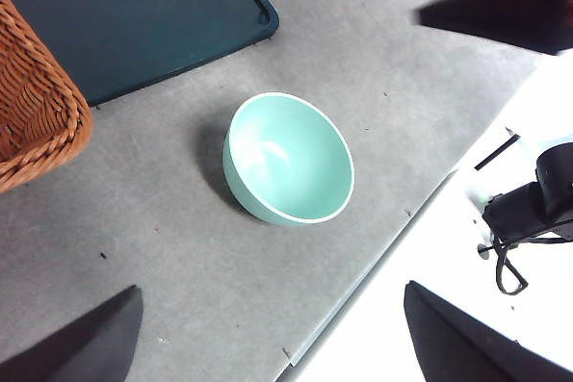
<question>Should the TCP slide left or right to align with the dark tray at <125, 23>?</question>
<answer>Left.</answer>
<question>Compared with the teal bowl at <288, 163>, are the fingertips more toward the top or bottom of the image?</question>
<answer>Bottom.</answer>
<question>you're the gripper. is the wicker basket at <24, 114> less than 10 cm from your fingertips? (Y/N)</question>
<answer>N.</answer>
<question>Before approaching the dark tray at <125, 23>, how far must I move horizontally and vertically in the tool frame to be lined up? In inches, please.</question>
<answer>Left: 5.3 in, then up: 2.9 in.</answer>
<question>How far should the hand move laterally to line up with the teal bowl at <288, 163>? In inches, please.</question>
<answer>Right: 0.5 in.</answer>
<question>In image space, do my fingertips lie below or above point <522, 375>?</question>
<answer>Above.</answer>
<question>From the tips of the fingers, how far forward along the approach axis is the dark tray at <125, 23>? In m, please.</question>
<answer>0.317 m.</answer>
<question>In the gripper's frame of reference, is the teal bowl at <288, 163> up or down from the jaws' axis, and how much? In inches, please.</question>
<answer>Down: 2.1 in.</answer>
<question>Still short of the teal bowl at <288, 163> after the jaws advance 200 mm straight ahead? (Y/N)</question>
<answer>Y.</answer>
